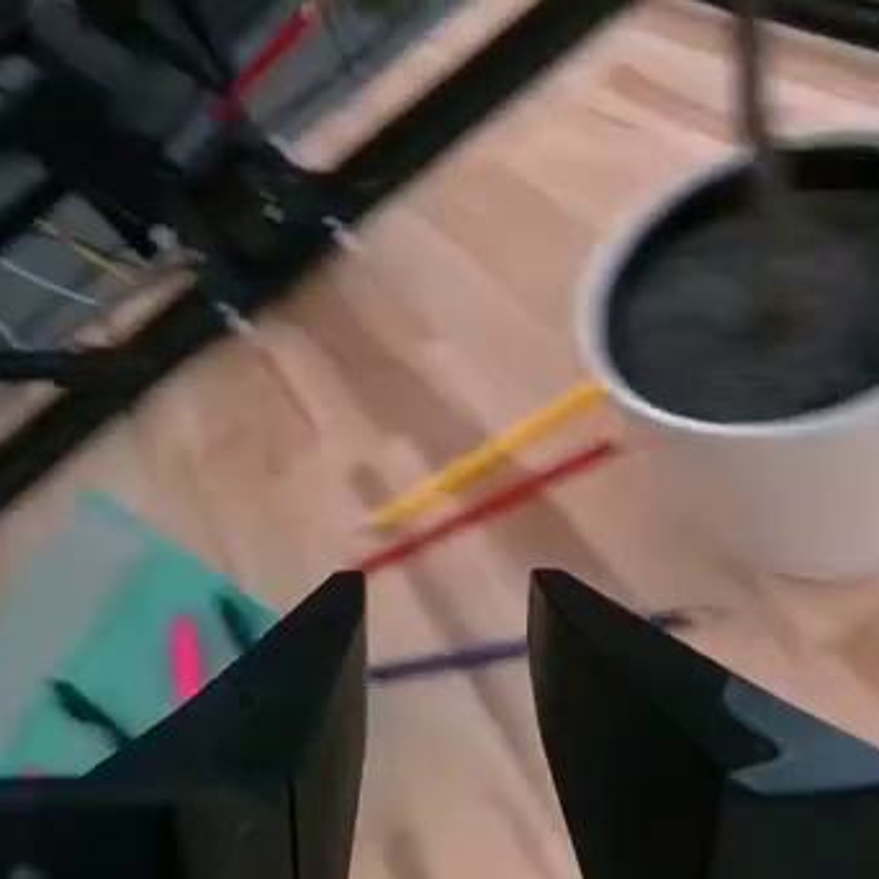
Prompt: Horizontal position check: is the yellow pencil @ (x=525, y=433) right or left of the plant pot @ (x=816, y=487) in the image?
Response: left

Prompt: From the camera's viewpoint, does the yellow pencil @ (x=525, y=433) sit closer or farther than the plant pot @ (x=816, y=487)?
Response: farther

